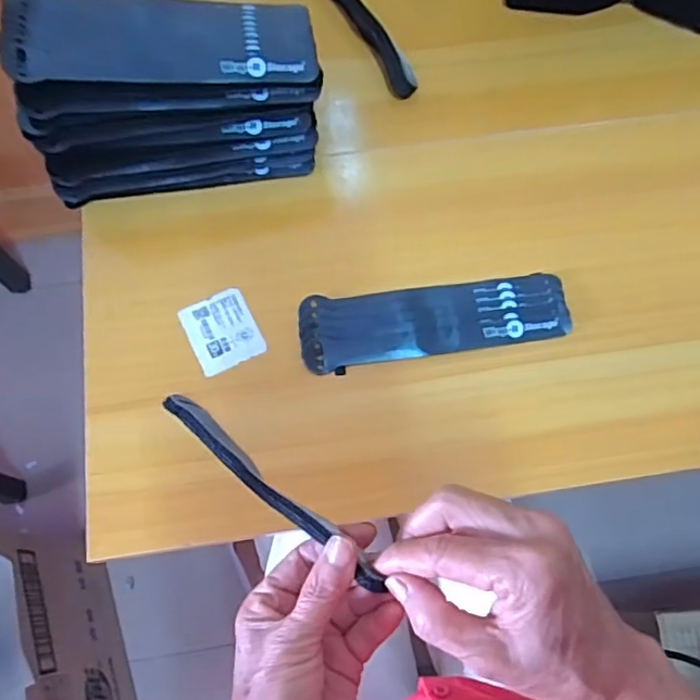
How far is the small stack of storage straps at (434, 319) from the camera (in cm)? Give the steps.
Endpoints: (298, 337), (569, 312)
True size ≈ 20.4 cm
Apparent size = √((569 − 298)² + (337 − 312)²) = 272 px
Focal length ≈ 620 px
Depth = focal length × true size / apparent size = 620 × 20.4 / 272 = 46.5 cm
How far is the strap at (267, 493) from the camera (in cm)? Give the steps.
Endpoints: (167, 396), (387, 593)
True size ≈ 16.1 cm
Apparent size = √((387 − 167)² + (593 − 396)²) = 295 px
Depth = focal length × true size / apparent size = 620 × 16.1 / 295 = 33.8 cm
